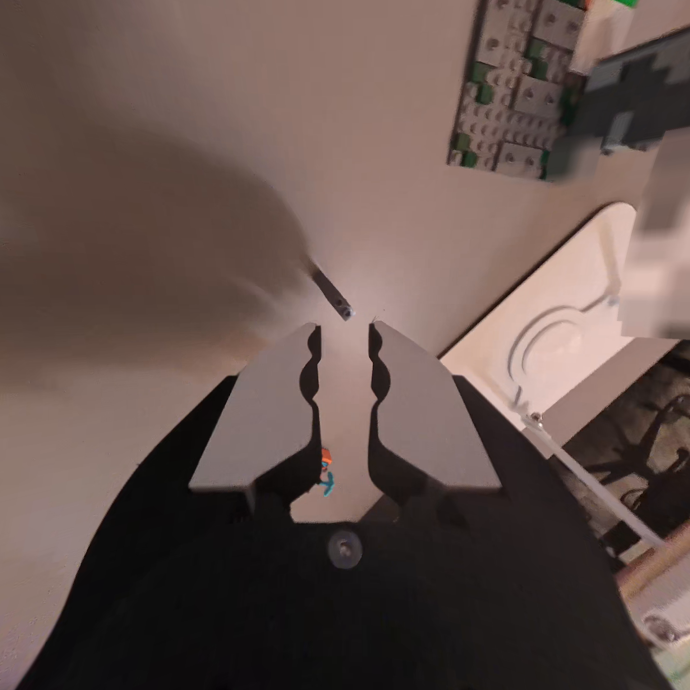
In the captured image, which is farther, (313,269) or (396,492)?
(313,269)

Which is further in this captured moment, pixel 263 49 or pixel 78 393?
pixel 78 393

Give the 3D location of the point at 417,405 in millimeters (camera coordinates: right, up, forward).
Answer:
(21, -17, 83)

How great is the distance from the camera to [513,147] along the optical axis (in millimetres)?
184

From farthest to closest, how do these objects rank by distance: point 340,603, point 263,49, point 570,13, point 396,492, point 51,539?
point 51,539, point 570,13, point 263,49, point 396,492, point 340,603

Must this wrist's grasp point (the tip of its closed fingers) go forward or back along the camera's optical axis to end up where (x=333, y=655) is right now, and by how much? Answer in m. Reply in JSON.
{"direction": "back", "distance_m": 0.105}

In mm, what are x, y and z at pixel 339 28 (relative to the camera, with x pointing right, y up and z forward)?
(-3, 156, 143)

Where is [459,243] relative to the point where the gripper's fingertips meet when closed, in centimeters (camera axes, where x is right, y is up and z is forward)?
(8.4, 6.6, 6.8)

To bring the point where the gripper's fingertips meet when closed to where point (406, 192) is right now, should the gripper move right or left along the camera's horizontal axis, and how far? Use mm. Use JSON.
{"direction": "right", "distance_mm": 40}

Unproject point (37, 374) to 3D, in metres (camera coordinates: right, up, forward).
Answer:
(-0.186, -0.018, 0.175)

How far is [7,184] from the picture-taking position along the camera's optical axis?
0.444 ft

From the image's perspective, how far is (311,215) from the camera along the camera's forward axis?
177 mm

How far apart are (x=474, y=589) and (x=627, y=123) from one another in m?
0.24

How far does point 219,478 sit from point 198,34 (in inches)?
7.34

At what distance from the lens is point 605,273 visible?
258 millimetres

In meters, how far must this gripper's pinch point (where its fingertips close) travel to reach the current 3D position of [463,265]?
0.13

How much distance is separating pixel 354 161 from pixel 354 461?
253 mm

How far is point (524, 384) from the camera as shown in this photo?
0.29m

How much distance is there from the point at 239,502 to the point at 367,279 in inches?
6.65

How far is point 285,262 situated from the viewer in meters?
0.18

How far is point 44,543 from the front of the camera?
23.2 cm

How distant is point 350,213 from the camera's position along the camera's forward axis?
183 mm

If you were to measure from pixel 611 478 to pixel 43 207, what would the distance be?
2.63 metres

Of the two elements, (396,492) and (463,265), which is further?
(463,265)

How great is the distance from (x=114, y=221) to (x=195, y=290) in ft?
0.17

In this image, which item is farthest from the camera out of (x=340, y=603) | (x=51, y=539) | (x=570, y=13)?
(x=51, y=539)

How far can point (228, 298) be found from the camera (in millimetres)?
186
